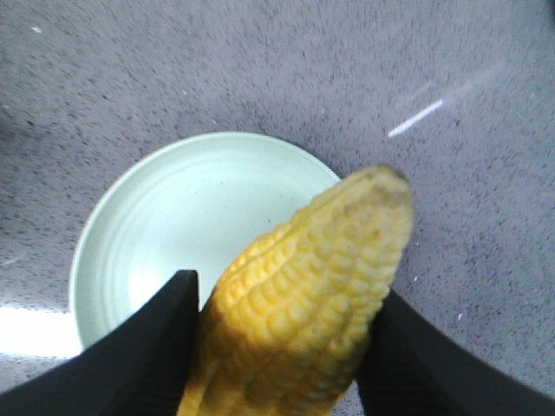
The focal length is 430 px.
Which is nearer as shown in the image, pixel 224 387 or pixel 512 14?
pixel 224 387

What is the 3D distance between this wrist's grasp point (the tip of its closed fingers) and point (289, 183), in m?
0.180

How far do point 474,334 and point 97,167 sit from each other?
0.999 feet

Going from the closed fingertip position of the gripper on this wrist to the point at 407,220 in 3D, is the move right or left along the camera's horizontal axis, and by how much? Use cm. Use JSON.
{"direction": "right", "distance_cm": 2.8}

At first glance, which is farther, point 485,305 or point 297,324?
point 485,305

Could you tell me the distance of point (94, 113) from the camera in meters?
0.292

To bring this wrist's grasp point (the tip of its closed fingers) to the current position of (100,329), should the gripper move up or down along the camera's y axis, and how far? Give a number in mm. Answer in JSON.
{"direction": "down", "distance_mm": 52}

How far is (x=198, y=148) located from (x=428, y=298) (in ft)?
0.675

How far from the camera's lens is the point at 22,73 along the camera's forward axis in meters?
0.286

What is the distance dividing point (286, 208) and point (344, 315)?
0.207m

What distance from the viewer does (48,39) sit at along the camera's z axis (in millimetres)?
293

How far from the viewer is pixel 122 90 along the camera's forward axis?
0.298 m

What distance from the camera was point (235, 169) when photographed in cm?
29.2

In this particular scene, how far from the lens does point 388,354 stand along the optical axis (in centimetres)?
8.9

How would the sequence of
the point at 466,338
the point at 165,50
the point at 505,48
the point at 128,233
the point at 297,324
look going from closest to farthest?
1. the point at 297,324
2. the point at 128,233
3. the point at 165,50
4. the point at 466,338
5. the point at 505,48

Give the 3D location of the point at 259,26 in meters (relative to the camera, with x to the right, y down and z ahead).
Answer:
(-0.017, -0.129, 0.325)

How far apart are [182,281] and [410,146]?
273 millimetres

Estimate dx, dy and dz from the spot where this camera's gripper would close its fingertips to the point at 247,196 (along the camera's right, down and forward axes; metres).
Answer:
(-0.024, -0.030, 0.177)

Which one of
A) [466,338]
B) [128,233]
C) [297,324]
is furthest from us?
[466,338]

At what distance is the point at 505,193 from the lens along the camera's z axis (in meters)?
0.354

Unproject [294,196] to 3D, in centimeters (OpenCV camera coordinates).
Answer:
(0.9, 0.0, 29.9)

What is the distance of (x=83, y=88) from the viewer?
293 mm

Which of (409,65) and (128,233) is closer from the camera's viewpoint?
(128,233)

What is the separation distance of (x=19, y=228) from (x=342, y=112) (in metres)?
0.237

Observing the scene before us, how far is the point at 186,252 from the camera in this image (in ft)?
0.944

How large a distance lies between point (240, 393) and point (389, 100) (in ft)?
0.937

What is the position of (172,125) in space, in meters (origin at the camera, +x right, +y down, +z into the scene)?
(-0.077, -0.050, 0.301)
